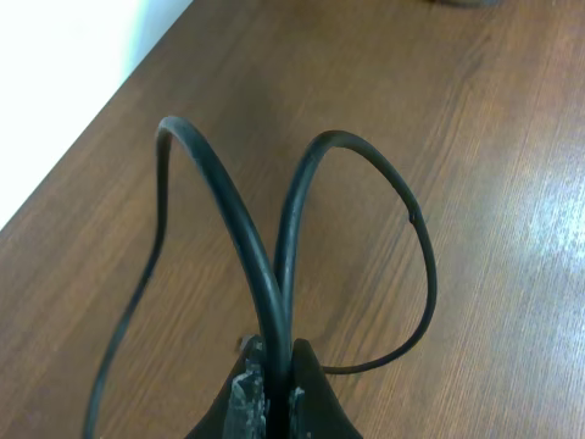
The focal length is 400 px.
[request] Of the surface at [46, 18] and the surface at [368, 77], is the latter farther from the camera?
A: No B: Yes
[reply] B
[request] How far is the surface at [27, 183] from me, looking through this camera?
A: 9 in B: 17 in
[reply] B
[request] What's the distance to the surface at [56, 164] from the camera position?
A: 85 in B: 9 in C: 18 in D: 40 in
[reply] C
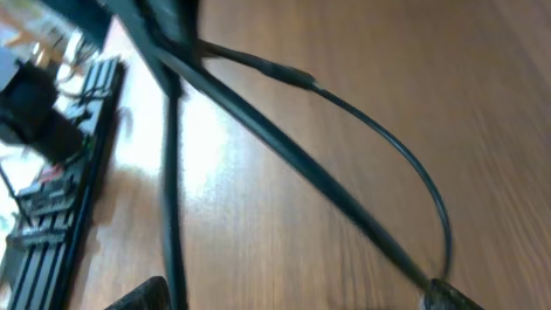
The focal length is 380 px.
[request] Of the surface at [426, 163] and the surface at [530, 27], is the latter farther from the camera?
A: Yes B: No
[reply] A
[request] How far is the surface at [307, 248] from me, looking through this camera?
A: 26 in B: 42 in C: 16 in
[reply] C
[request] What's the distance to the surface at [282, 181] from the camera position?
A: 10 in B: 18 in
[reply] B
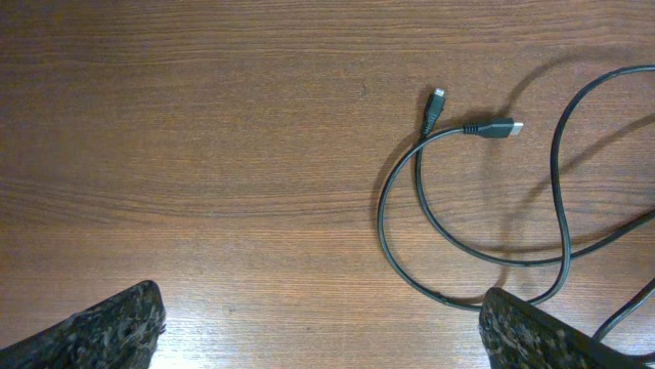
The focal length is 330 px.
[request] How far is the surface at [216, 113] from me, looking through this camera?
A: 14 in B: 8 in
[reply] A
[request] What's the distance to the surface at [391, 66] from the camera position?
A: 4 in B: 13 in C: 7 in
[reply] B
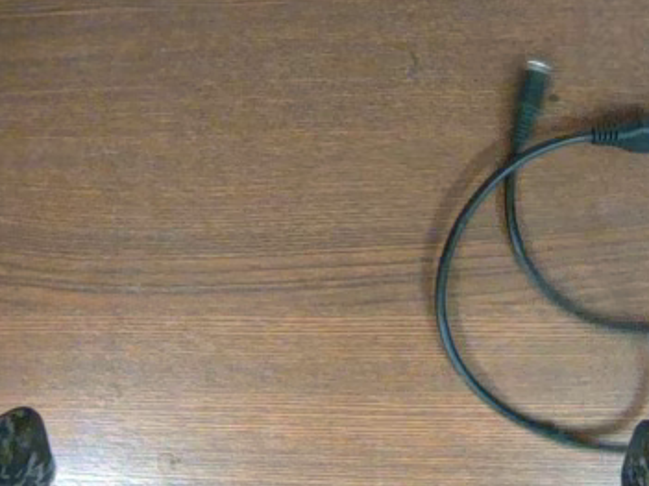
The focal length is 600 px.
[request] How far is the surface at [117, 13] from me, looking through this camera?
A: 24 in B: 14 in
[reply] B
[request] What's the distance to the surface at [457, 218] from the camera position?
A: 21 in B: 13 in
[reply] B
